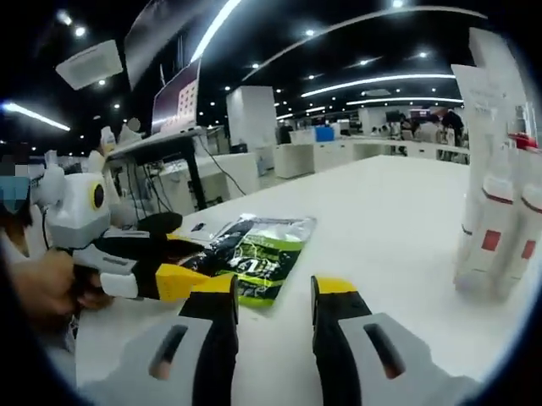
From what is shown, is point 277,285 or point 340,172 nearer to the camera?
point 277,285

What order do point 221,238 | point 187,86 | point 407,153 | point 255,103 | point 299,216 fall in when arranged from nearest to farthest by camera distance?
point 221,238
point 299,216
point 187,86
point 407,153
point 255,103

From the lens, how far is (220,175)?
6.055 feet

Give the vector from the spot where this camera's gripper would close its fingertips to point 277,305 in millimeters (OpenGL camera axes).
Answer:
(-9, -29, 3)

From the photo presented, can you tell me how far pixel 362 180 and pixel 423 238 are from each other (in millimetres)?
287

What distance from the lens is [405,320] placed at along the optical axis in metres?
0.079

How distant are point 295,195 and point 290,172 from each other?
3024 millimetres

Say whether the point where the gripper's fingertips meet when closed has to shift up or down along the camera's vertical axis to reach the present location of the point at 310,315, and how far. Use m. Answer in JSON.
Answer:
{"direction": "down", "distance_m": 0.031}

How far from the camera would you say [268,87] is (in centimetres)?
425.4

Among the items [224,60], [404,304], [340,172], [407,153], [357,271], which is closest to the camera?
[404,304]

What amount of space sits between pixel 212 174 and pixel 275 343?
1947 millimetres

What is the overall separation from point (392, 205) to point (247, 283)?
26.1 cm

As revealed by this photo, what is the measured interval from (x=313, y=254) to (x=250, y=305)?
88 millimetres

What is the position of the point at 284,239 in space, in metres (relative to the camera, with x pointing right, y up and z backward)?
(0.012, -0.047, -0.204)

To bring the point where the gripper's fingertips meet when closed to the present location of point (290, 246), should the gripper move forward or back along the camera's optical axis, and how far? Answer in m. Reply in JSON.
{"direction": "forward", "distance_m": 0.063}

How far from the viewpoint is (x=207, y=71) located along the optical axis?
2946mm

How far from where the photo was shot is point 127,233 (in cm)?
15.0

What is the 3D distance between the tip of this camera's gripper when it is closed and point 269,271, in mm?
34

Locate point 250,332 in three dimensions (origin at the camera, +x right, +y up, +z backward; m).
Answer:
(-0.017, -0.096, -0.102)

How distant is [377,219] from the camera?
8.91 inches

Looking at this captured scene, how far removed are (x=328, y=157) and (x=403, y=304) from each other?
271.7cm

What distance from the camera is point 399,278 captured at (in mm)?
120

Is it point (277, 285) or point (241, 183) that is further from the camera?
point (241, 183)

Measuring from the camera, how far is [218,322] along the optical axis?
62 millimetres

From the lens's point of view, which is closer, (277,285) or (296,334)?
(296,334)

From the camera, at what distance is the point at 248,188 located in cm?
200.5

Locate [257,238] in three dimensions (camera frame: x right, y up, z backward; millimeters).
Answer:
(-20, -47, -214)
